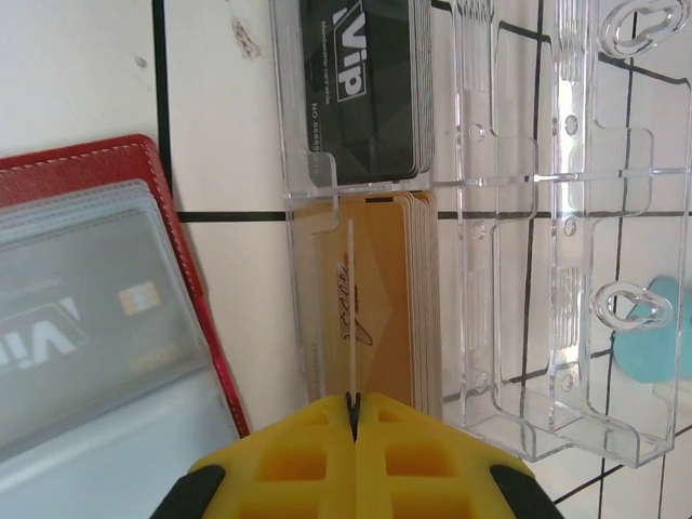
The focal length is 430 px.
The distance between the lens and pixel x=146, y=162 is 13.8 centimeters.
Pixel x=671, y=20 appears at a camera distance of 30.9 centimeters.
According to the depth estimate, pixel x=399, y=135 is 13.0 centimeters from the camera.
